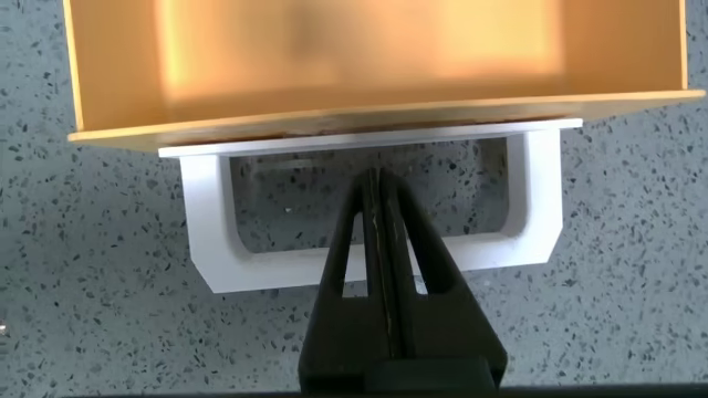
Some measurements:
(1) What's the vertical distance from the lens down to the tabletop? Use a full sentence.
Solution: The lens's height over the tabletop is 0.169 metres.
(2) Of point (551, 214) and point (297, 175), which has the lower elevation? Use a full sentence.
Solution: Of point (551, 214) and point (297, 175), point (297, 175) is lower.
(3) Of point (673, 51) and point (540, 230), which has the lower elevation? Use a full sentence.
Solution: The one that's lower is point (540, 230).
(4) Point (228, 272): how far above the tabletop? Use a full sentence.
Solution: Point (228, 272) is 0.033 metres above the tabletop.
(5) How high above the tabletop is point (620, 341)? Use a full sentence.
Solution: Measured up from the tabletop, point (620, 341) is at 0.000 metres.
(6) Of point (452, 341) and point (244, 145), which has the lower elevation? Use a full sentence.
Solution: Of point (452, 341) and point (244, 145), point (244, 145) is lower.
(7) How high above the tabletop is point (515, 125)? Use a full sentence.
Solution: Measured up from the tabletop, point (515, 125) is at 0.045 metres.
